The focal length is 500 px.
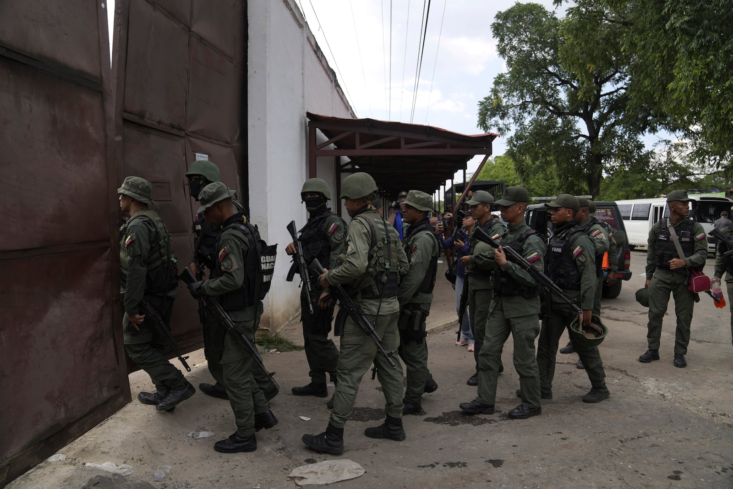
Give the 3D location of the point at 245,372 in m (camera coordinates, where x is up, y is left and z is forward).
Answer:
(-0.88, 0.82, 3.43)

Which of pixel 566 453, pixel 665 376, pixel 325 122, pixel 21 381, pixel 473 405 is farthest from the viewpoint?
pixel 325 122

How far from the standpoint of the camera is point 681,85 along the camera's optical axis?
11.4 meters

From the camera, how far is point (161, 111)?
15.1 feet

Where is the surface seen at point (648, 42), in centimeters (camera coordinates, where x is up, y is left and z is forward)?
(520, -727, 1295)

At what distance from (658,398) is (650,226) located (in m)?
17.7

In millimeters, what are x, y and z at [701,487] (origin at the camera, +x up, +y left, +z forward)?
(-1419, -1954, 2934)

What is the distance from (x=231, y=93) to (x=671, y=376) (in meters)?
5.74

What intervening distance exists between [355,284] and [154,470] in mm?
1729

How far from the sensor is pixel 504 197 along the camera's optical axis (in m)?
4.26

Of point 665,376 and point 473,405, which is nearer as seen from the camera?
point 473,405

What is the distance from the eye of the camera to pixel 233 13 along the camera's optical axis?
19.7 ft

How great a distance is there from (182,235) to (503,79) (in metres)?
24.6

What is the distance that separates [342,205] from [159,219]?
1026 cm

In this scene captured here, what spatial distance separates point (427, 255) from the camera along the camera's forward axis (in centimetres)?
411

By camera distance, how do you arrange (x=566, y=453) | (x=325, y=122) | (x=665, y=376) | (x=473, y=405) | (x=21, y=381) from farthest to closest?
(x=325, y=122)
(x=665, y=376)
(x=473, y=405)
(x=566, y=453)
(x=21, y=381)

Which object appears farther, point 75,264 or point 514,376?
point 514,376

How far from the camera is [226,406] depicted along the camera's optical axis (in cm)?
415

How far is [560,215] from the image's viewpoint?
15.1ft

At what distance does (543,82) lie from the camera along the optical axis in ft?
83.3

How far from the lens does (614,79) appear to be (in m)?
23.7

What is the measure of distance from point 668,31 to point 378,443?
1302 centimetres

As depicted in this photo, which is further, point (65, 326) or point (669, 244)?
point (669, 244)
